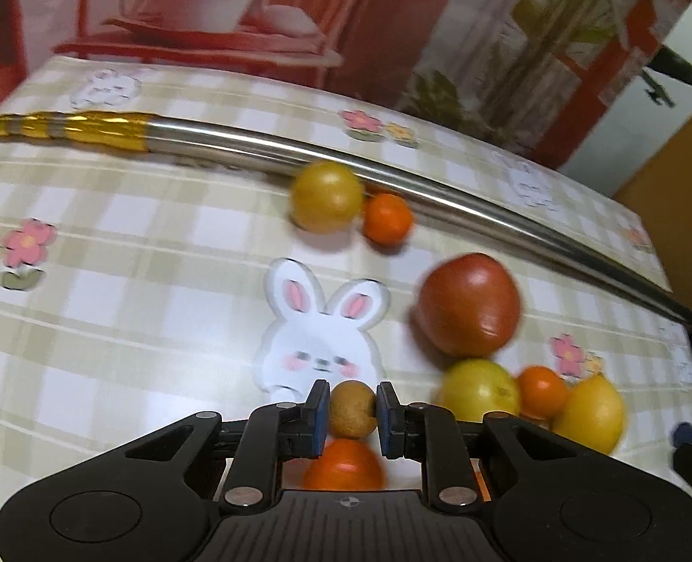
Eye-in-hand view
(1) What's the straight distance from the small brown fruit seen at (353, 408) over to the point at (136, 141) (mm)? Reply in plain English. It may not be in the frame, in which case answer "none".
Solution: Measured in 3D, the distance from the small brown fruit seen at (353, 408) to the point at (136, 141) is 231 mm.
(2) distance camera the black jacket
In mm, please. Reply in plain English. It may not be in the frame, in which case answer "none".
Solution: none
(3) Which of the orange seen at (342, 465) or the point at (178, 460) is the shorter distance from the camera? Reply in plain English. It may not be in the frame, in which case answer "none".
Solution: Between the point at (178, 460) and the orange seen at (342, 465), the nearer to the camera turns out to be the point at (178, 460).
(4) How far back from the lens is the point at (128, 312) (mm)? Reply in plain English.
Solution: From the look of it, the point at (128, 312) is 177 mm from the camera.
(5) How much distance separates the camera from the point at (190, 310) (mm)? Reply in plain English.
Solution: Relative to the camera, the point at (190, 310) sits at a depth of 190 mm.
